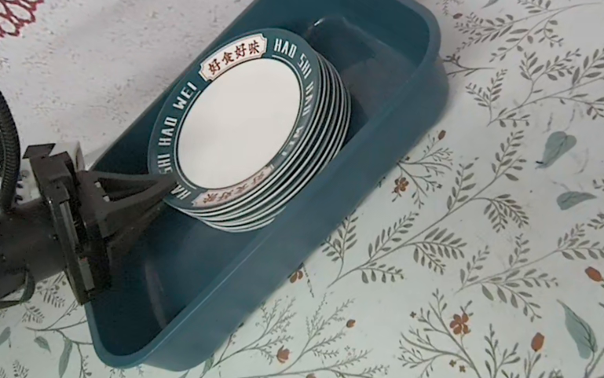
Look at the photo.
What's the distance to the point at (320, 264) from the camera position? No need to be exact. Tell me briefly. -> Depth: 43 cm.
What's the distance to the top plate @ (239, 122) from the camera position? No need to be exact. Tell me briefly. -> Depth: 49 cm.
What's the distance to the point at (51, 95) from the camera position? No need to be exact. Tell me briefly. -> Depth: 68 cm.
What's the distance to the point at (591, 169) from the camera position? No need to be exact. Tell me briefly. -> Depth: 34 cm.
